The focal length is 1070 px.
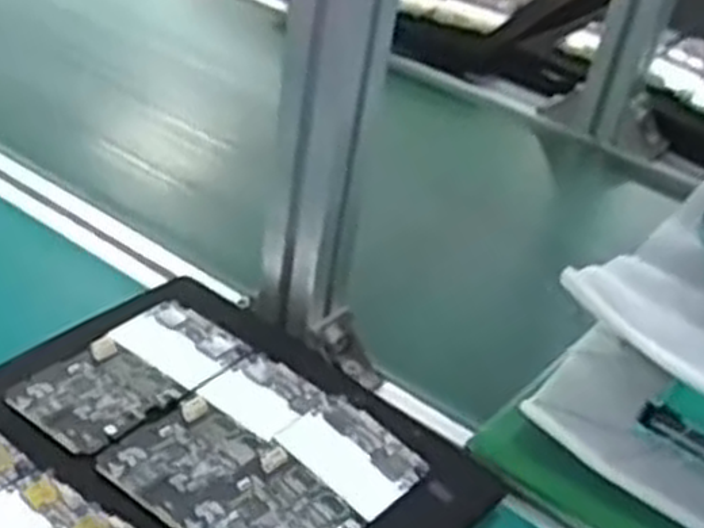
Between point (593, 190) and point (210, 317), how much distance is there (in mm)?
473

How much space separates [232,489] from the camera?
522 millimetres

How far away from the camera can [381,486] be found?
0.558 meters

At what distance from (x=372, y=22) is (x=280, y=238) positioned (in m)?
0.142

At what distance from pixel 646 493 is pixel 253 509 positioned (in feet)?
0.732

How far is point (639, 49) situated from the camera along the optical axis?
0.944m

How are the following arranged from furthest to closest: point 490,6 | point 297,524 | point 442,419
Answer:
point 490,6 > point 442,419 > point 297,524

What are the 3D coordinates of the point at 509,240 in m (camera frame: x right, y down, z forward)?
(0.131, -0.019, 0.914)

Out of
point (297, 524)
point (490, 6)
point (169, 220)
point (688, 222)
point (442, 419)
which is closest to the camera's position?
point (297, 524)

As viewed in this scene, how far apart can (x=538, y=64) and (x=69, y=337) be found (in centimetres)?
64.1

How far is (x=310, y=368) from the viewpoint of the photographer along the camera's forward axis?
0.615 m

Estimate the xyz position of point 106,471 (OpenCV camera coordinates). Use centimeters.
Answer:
(-12.4, 10.4, 52.3)

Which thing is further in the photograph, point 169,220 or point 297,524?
point 169,220

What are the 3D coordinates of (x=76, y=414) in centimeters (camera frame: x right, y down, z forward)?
(-14.6, 8.0, 55.2)

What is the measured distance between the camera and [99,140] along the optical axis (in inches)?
38.08

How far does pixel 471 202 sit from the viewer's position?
926 mm

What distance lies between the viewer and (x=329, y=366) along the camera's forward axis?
64.5cm

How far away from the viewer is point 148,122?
3.178 feet

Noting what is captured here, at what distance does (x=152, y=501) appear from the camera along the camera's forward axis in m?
0.511

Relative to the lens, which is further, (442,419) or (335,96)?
(442,419)

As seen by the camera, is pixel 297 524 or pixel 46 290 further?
pixel 46 290

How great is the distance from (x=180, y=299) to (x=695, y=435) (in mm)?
315

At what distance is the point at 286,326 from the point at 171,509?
16.6 cm
